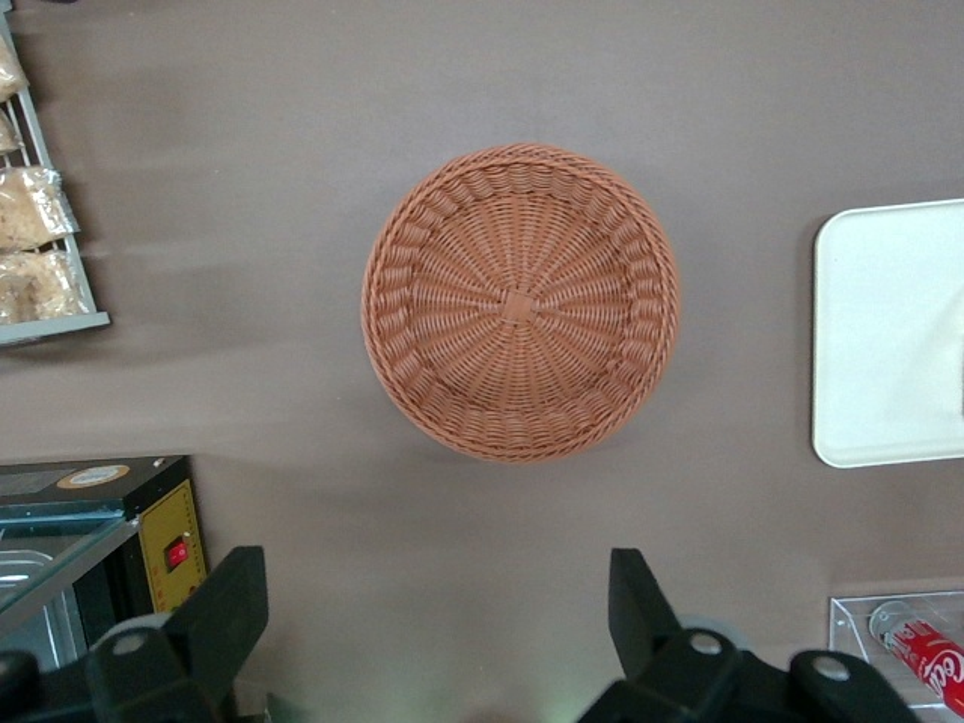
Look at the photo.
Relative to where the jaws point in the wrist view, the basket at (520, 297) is 2.1 inches up.
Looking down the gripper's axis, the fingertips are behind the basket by 16.9 inches.
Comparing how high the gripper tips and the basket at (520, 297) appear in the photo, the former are lower.
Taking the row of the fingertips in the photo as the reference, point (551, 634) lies below it.
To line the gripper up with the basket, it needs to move 1.9 inches to the right.
